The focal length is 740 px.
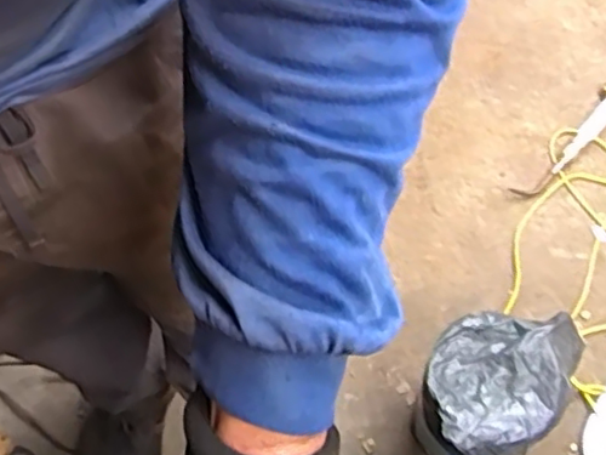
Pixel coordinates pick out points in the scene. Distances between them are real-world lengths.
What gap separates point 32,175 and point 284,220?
0.775 feet

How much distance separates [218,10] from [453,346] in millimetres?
770

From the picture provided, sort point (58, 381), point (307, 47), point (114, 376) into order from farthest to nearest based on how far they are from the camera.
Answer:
point (58, 381)
point (114, 376)
point (307, 47)

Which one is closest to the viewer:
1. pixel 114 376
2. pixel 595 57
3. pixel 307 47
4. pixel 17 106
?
pixel 307 47

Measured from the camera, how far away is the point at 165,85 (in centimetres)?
45.0

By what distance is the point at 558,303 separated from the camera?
1216 millimetres

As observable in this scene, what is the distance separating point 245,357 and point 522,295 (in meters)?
1.020

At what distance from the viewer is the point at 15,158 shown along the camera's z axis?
0.437 meters

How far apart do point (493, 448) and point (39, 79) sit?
0.721m

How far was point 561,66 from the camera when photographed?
4.839ft

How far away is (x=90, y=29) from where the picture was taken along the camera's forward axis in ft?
1.344

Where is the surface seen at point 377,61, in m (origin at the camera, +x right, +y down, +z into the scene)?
(0.026, -0.059, 0.261)

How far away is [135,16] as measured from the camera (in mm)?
416

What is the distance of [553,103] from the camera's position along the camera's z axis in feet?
4.688

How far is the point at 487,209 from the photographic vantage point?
131.4cm

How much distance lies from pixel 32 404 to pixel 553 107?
1.072 meters

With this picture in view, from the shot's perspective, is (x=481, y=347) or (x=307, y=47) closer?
(x=307, y=47)

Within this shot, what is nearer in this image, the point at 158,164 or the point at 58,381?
the point at 158,164

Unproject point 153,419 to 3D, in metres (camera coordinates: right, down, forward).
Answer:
(-0.213, 0.271, 1.043)

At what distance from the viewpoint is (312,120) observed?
0.264 m

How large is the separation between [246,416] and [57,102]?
0.236 metres

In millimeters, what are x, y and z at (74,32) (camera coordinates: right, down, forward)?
(-128, -110, 407)
